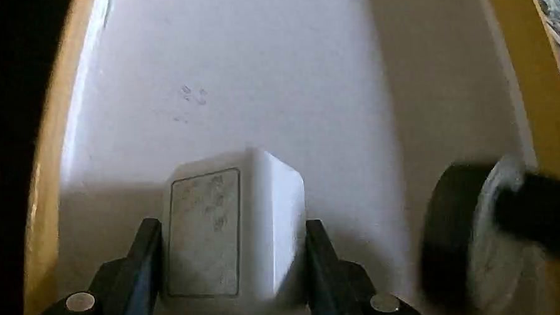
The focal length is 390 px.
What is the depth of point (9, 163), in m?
0.14
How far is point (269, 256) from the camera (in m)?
0.09
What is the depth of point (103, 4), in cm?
16.4
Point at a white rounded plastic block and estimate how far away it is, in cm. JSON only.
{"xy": [232, 223], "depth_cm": 9.5}
